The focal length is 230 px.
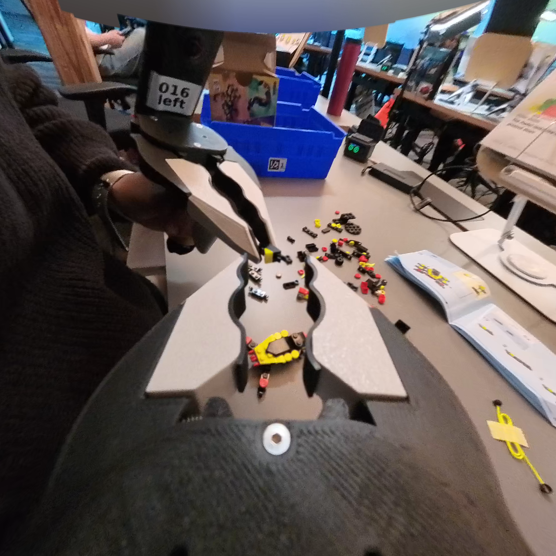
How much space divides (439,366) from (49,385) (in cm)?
35.1

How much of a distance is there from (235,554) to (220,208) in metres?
0.158

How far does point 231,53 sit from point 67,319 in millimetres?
563

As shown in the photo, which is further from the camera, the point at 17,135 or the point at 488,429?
the point at 488,429

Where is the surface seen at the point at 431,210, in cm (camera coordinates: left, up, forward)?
(-35.7, 15.6, 54.2)

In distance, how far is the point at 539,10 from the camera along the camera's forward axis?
125.0cm

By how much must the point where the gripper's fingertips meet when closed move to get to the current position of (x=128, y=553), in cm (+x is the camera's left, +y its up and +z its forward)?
(2.3, -5.8, -11.6)

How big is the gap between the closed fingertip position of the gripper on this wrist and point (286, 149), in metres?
0.420

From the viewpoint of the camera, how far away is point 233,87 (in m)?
0.465

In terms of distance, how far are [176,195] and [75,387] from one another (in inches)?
5.69

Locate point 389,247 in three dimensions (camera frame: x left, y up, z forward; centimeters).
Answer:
(-19.9, 5.4, 41.6)

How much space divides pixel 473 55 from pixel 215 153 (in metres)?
2.346

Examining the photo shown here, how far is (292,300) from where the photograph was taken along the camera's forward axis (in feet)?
0.997

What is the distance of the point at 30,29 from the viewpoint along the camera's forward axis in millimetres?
3305

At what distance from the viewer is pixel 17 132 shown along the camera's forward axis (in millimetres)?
167

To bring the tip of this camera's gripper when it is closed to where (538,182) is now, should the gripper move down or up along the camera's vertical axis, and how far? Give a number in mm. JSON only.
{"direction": "up", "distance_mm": 118}

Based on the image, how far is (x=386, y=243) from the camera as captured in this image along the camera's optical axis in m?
0.423

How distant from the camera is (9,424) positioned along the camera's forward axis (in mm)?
123

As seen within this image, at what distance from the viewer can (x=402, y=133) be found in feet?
7.741

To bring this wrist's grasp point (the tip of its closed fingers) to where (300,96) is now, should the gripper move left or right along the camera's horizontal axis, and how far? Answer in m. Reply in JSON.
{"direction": "right", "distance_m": 0.073}

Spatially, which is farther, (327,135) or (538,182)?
(327,135)

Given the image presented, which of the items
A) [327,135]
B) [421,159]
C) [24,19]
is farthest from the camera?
[24,19]

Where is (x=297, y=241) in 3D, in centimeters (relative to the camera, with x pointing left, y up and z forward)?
(-3.2, 6.1, 38.9)

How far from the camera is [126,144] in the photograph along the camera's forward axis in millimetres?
921

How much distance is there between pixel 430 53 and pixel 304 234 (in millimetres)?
2234

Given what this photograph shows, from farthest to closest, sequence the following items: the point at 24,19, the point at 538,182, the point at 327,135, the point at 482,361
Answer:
the point at 24,19, the point at 327,135, the point at 538,182, the point at 482,361

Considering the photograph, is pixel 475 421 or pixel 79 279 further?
pixel 475 421
